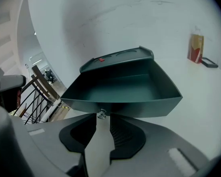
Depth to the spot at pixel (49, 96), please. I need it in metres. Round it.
1.84
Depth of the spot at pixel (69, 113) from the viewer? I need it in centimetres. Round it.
19
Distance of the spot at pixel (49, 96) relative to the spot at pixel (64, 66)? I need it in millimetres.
2691
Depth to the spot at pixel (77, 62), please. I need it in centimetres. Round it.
38
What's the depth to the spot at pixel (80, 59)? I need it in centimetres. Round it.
36
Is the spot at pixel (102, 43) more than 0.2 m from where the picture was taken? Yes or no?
Yes
